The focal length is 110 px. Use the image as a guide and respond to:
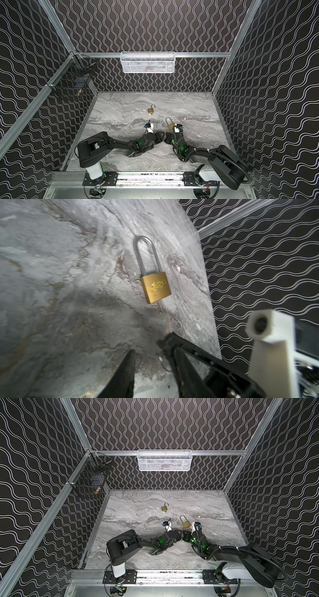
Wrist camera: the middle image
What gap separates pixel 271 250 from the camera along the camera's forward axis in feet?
1.505

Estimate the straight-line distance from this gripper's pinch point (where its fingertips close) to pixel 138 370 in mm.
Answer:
81

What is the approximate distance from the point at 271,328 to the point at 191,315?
218 millimetres

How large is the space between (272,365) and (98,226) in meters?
0.247

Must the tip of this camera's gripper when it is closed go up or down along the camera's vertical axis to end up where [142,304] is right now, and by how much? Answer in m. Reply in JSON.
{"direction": "up", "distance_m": 0.032}

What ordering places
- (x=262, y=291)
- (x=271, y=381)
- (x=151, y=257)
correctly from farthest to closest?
(x=262, y=291) → (x=151, y=257) → (x=271, y=381)

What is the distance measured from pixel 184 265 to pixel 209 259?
1.116 feet

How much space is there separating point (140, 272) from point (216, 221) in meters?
0.626

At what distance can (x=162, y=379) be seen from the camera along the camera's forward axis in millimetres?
184

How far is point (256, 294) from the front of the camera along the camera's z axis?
1.518ft

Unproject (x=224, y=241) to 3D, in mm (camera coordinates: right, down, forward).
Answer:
(361, -249, 590)

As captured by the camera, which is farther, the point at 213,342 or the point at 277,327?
the point at 213,342

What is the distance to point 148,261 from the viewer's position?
222mm

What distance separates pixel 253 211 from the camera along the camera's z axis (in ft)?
1.737

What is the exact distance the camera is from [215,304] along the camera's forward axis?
1.843 ft

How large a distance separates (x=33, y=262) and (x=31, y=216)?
4.2 centimetres

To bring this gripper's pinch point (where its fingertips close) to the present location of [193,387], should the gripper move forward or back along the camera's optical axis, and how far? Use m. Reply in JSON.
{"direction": "back", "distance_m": 0.035}

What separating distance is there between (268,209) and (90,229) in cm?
73.0

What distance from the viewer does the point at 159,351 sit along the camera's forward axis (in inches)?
7.59

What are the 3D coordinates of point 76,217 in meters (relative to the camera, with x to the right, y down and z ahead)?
(-0.095, -0.083, 0.132)

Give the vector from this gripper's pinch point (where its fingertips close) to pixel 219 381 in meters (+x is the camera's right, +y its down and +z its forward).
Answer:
(0.061, 0.030, 0.014)

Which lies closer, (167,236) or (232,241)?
(167,236)

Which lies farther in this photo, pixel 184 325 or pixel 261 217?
pixel 261 217

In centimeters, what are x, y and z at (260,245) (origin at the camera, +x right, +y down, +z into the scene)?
(45.5, -18.9, 48.5)

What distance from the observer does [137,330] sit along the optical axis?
16.6 centimetres

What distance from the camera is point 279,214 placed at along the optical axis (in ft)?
1.525

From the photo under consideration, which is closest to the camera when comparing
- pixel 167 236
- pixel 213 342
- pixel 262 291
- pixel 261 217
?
pixel 167 236
